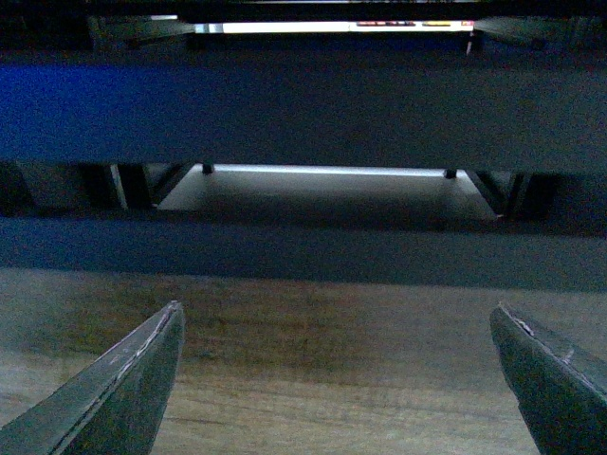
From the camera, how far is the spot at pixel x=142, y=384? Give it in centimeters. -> 7.8cm
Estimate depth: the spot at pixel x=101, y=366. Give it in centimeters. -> 7.3cm
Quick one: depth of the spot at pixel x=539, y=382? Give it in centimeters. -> 8.2cm
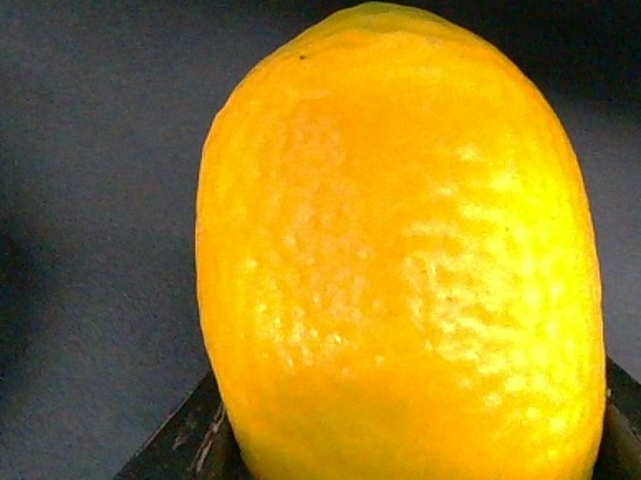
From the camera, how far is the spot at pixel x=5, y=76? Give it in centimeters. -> 14.6cm
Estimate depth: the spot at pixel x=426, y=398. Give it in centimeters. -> 6.6cm
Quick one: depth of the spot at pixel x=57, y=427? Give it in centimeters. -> 14.9cm
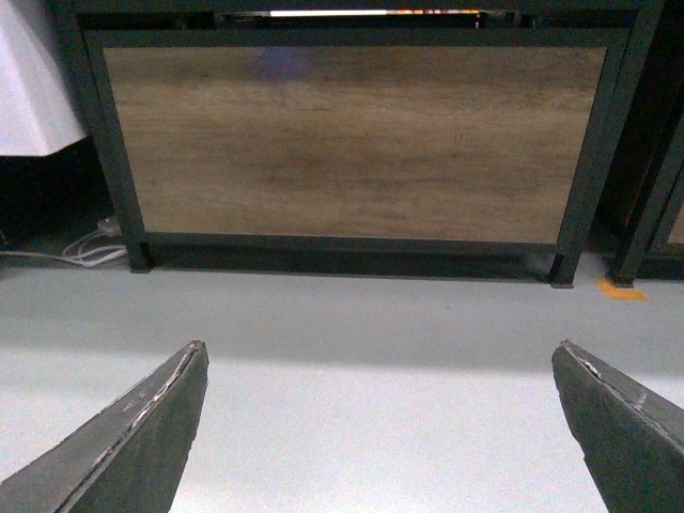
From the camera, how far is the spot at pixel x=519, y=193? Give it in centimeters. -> 89.3cm
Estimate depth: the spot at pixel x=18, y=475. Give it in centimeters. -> 6.3cm
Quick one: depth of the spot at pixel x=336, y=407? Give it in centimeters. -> 72.9cm
